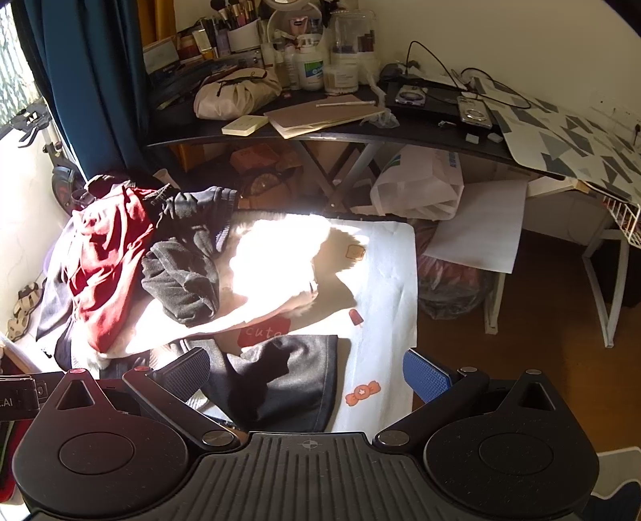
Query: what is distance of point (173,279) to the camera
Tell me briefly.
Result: It's 536 mm away.
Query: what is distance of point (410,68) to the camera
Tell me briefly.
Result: It's 759 mm away.
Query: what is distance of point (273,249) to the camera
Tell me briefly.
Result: It's 618 mm away.
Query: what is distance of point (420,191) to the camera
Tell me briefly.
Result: It's 892 mm away.
